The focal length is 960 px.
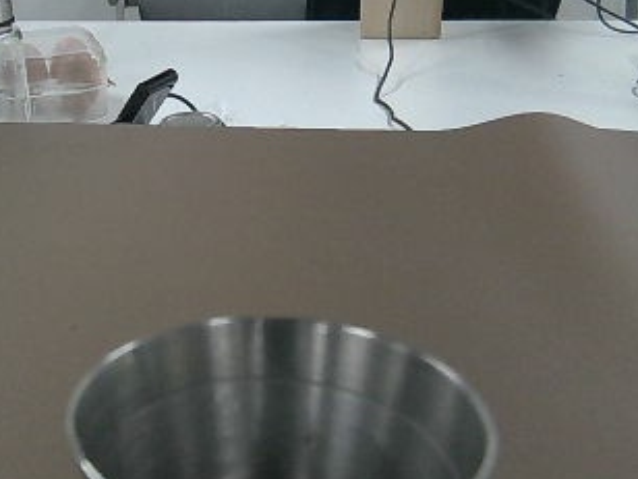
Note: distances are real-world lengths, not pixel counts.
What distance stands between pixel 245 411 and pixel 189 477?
0.056 feet

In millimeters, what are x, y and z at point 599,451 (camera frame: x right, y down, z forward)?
(86, 65, 317)

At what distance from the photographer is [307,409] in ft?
0.638

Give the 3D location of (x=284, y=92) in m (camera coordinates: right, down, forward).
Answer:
(-0.034, -0.149, 0.972)

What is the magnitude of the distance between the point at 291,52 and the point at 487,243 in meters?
0.701

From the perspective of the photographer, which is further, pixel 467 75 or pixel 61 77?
pixel 467 75

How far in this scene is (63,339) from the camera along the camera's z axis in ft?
1.196

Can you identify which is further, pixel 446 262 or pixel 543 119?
pixel 543 119

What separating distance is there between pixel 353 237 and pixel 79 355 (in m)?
0.145

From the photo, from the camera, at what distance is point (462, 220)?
1.518 ft

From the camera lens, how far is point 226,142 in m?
0.552

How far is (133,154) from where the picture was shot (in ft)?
1.754

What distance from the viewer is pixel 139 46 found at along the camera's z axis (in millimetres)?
1136

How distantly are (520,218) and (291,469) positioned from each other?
0.960 feet

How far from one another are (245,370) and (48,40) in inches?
30.75

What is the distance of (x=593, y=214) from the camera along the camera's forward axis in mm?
470

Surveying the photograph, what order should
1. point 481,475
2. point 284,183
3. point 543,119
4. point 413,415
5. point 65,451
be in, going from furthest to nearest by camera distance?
point 543,119, point 284,183, point 65,451, point 413,415, point 481,475

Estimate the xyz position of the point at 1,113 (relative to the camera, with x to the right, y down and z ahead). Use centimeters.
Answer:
(-21.6, -8.6, 63.2)

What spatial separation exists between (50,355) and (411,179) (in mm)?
226

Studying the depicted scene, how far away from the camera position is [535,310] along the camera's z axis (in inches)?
15.46

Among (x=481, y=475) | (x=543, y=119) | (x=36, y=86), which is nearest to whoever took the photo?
(x=481, y=475)

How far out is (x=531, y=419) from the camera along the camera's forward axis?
329mm

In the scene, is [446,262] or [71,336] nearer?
[71,336]
